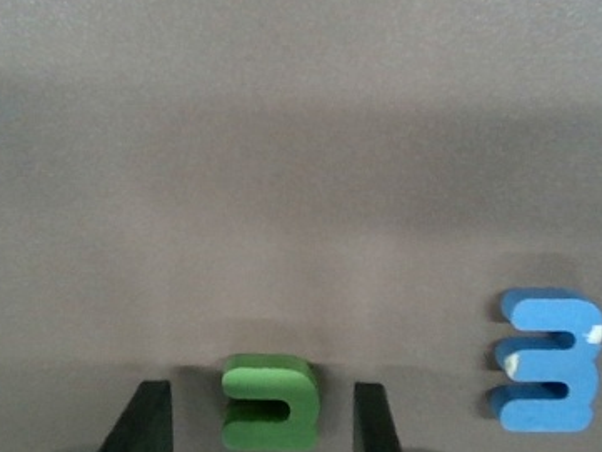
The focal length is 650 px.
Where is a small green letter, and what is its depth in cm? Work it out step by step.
Position in the image: (274, 406)
Endpoints: (270, 356), (270, 449)
Size in the image = 449 − 356 = 93 px
Actual size ≈ 2.4 cm
Depth = focal length × actual size ÷ size in the image = 650 × 2.4 ÷ 93 = 16.8 cm
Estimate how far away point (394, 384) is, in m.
0.169
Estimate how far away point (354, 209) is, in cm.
15.8
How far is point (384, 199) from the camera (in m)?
0.157
